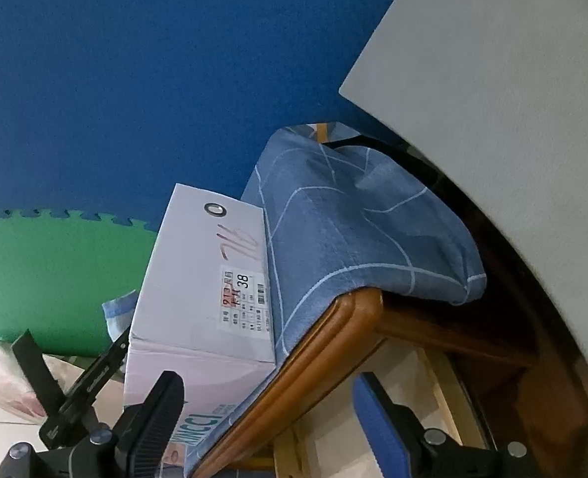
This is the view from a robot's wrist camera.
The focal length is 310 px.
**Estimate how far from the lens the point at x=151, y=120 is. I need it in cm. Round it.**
Estimated at 46 cm.

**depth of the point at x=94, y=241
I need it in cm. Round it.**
I'd estimate 59 cm.

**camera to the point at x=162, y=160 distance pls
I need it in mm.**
The point at x=162, y=160 sits about 516 mm away.

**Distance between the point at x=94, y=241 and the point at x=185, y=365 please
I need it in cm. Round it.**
Close to 55 cm.

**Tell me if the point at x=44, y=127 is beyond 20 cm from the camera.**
yes

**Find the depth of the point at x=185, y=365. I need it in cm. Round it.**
Roughly 20 cm.

